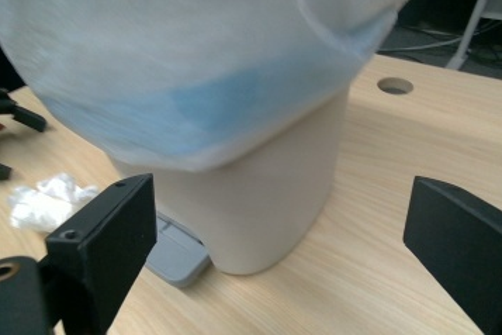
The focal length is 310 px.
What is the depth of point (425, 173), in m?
0.319
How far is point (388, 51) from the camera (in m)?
1.857
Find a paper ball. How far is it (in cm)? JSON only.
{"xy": [47, 199], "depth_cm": 28.7}
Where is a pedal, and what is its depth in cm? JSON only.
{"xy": [172, 254], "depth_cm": 24.4}
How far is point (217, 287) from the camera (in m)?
0.253
